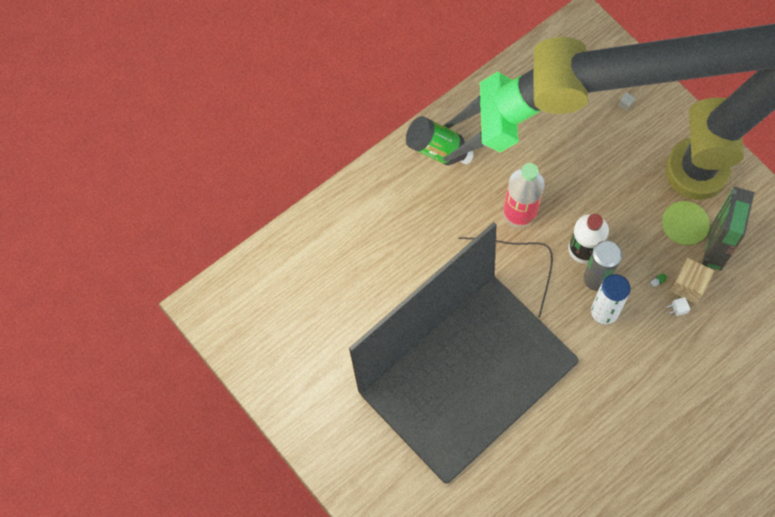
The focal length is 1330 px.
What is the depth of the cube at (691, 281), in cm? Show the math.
Actual size: about 6.9 cm
Edge pixels: (684, 296), (700, 264)
Apparent size = sqrt((700 - 684)^2 + (296 - 264)^2) = 36 px
Depth = focal length * actual size / apparent size = 1330 * 6.9 / 36 = 254.9 cm
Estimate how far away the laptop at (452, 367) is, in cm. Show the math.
Actual size: about 34.7 cm
Edge pixels: (388, 424), (525, 305)
Apparent size = sqrt((525 - 388)^2 + (424 - 305)^2) = 181 px
Depth = focal length * actual size / apparent size = 1330 * 34.7 / 181 = 255.0 cm
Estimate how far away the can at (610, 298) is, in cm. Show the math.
Actual size: about 5.2 cm
Edge pixels: (597, 292), (623, 305)
Apparent size = sqrt((623 - 597)^2 + (305 - 292)^2) = 29 px
Depth = focal length * actual size / apparent size = 1330 * 5.2 / 29 = 238.5 cm
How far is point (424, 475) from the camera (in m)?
2.410
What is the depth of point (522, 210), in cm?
251.8
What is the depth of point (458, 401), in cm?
244.9
